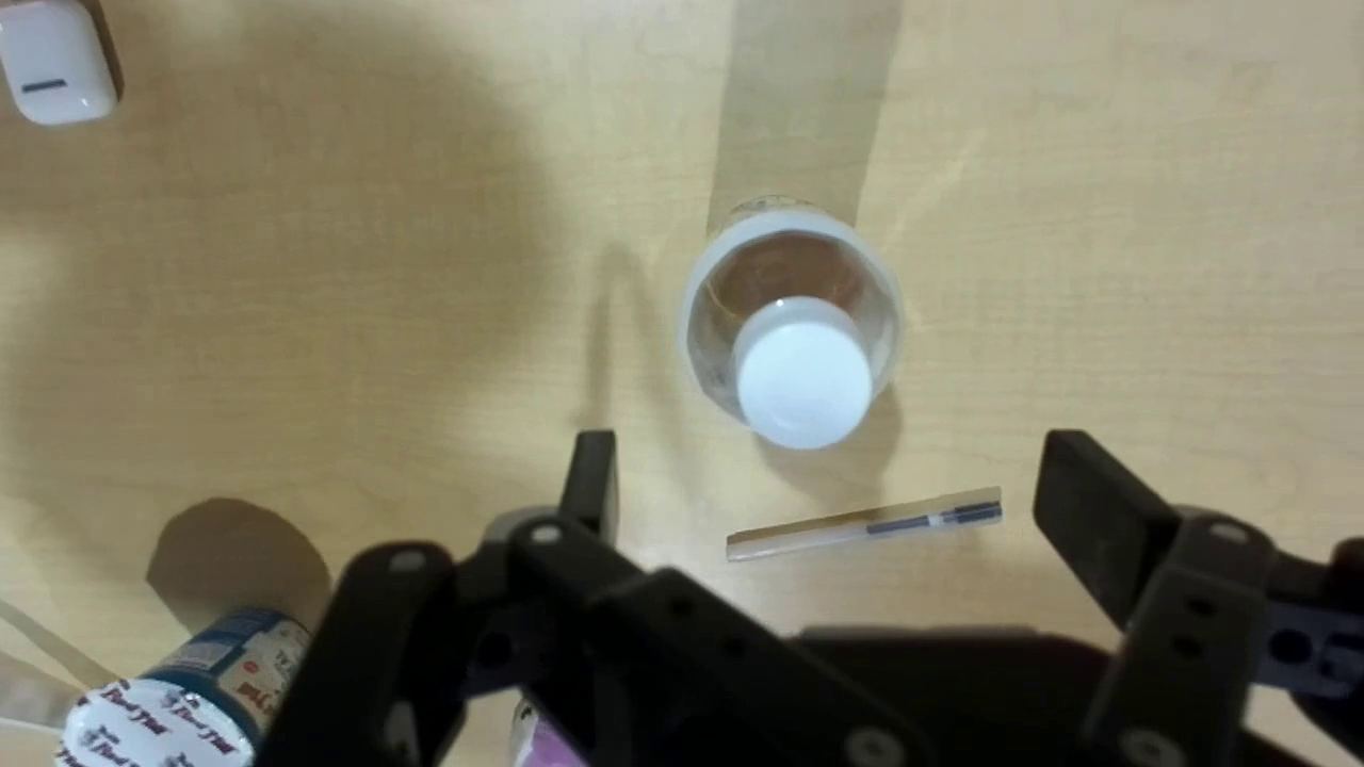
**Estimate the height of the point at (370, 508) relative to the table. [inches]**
Approx. 0.0 inches.

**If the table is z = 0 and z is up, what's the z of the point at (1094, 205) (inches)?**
Approx. 0.0 inches.

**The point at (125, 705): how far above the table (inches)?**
Approx. 3.4 inches.

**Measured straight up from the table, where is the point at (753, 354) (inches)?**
Approx. 8.3 inches.

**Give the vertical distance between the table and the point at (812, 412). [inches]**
Approx. 8.2 inches.

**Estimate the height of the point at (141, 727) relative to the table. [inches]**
Approx. 3.4 inches.

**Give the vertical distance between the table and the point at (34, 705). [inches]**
Approx. 1.1 inches.

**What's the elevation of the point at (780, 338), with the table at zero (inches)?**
Approx. 8.3 inches.

